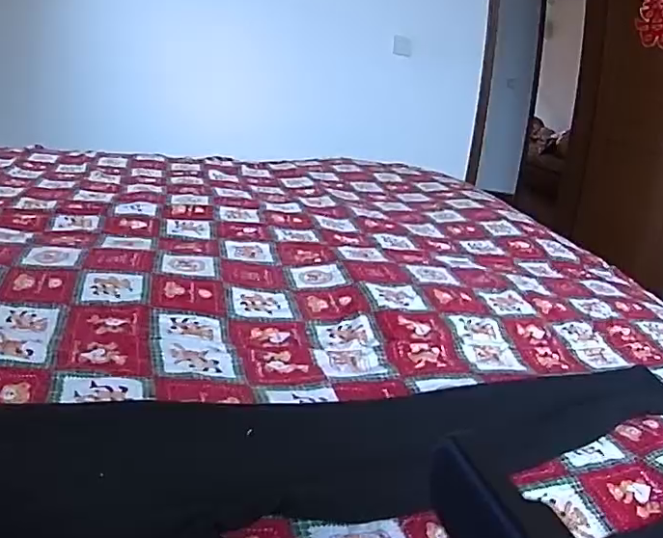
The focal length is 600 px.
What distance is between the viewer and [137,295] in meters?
0.690

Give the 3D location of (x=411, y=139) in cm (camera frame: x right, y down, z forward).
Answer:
(39.4, -60.2, 274.1)

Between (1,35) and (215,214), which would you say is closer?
(215,214)

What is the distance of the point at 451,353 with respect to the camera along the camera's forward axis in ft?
2.283

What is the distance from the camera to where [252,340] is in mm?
669

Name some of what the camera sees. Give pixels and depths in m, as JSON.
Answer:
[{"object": "red patchwork bedspread", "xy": [101, 305], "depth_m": 0.654}, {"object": "bed", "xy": [294, 228], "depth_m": 1.101}]

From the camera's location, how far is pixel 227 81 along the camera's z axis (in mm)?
2396

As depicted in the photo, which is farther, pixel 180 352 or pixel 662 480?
pixel 180 352

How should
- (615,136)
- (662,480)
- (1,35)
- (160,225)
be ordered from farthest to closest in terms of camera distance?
(615,136) > (1,35) > (160,225) > (662,480)

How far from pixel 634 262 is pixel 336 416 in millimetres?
2716

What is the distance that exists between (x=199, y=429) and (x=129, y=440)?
0.061m

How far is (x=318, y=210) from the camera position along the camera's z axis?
1.259 meters

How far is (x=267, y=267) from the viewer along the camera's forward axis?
2.928 ft

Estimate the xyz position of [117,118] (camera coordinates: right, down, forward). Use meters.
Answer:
(-0.877, -0.641, 2.298)

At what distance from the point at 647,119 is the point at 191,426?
9.503 ft

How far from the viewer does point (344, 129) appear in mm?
2631

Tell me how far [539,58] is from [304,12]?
283.0cm

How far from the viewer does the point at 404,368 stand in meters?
0.653
